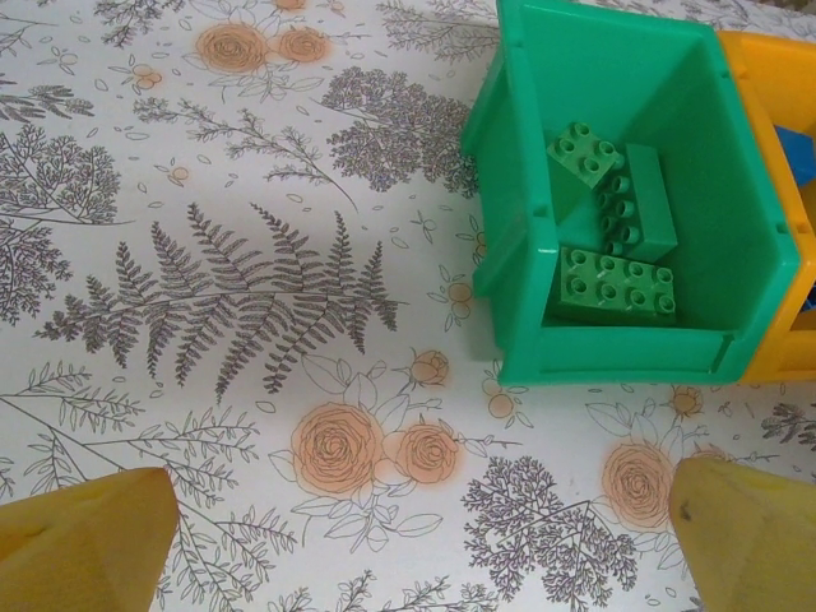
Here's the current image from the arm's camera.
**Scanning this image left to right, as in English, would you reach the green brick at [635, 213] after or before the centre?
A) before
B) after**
B

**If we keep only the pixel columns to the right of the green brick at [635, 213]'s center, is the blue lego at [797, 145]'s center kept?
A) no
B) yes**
B

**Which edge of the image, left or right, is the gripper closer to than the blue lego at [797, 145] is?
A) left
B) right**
A

